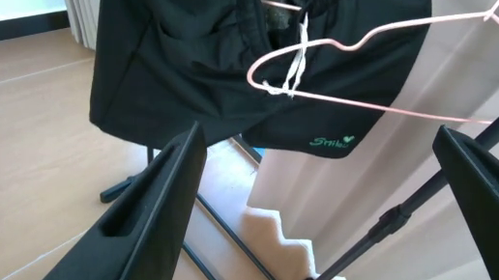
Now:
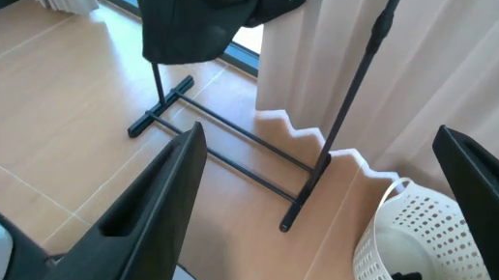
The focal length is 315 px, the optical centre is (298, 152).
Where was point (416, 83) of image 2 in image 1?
[427, 247]
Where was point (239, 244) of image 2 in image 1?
out of view
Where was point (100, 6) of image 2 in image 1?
hidden
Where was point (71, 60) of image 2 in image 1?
[78, 100]
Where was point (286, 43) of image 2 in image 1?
[293, 154]
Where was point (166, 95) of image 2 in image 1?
hidden
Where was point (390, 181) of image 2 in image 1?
out of view
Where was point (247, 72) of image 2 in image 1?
[252, 156]
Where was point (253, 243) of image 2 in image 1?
out of view
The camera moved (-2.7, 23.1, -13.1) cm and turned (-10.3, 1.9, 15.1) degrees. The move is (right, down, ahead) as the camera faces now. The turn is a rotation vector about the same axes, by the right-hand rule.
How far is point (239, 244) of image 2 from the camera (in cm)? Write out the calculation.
In image 1: out of view, so can't triangulate
Depth by eye ≈ 116.8 cm
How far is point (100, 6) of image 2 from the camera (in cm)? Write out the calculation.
In image 1: hidden, so can't triangulate
Depth by eye ≈ 167.2 cm
